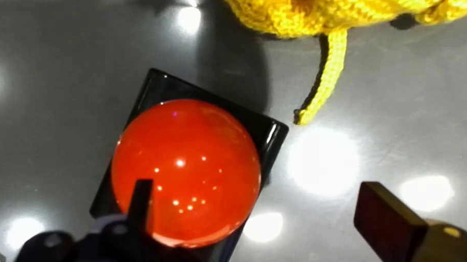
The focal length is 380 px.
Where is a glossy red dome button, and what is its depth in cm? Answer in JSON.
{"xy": [186, 148], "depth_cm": 20.4}
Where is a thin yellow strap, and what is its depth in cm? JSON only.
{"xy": [337, 38], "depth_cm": 28.2}
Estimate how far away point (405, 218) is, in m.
0.127
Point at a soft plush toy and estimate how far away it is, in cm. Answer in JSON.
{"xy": [289, 6], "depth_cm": 27.0}
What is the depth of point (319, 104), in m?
0.292
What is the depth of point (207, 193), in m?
0.203
